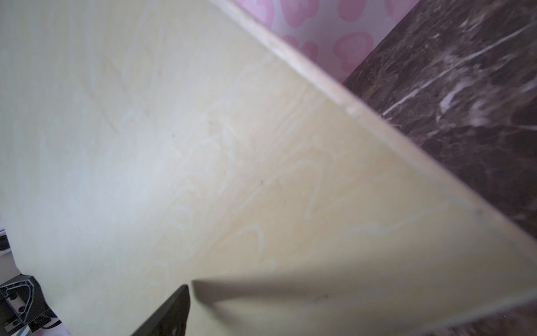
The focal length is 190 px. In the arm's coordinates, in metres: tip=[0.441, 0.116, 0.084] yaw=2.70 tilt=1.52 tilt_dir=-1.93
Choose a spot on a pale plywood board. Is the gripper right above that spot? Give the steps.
Pale plywood board: pixel (185, 166)
Going straight down, the gripper lands at: (267, 275)
Gap right in the image ≈ 0.030 m, after correcting for the viewing angle (in raw pixels, the point is left of the landing spot)
Gap up in the image ≈ 0.010 m
Image right, in the arm's axes = (cos(yaw), sin(yaw)) = (cos(2.70), sin(2.70)) = (-0.904, 0.427)
Image up, in the arm's axes = (-sin(yaw), cos(yaw)) = (-0.427, -0.904)
Move = gap right × image right + gap up × image up = 0.030 × (-0.904, 0.427) + 0.010 × (-0.427, -0.904) = (-0.031, 0.004) m
New position = tip + move = (0.441, 0.116) + (-0.031, 0.004) = (0.410, 0.120) m
Distance to move = √((-0.031)² + 0.004²) = 0.031 m
Lined up (within 0.02 m)? 0.031 ≥ 0.02, so no
